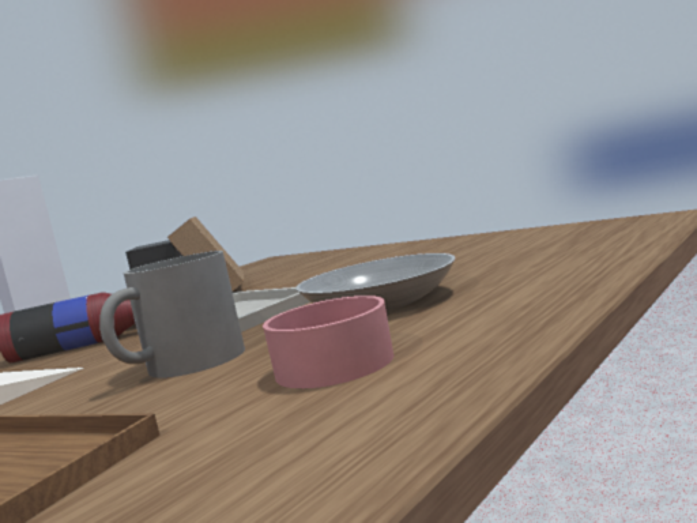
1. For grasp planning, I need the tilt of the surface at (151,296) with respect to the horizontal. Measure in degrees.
90
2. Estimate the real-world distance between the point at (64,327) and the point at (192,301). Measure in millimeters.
272
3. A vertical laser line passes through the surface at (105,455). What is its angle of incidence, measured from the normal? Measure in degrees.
90
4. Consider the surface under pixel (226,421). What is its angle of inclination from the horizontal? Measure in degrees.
0
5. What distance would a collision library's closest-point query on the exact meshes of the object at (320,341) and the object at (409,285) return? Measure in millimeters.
64
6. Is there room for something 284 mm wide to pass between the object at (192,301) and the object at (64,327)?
nope
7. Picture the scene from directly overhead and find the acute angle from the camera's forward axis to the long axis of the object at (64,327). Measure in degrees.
81
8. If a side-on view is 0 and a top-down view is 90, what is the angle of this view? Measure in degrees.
7
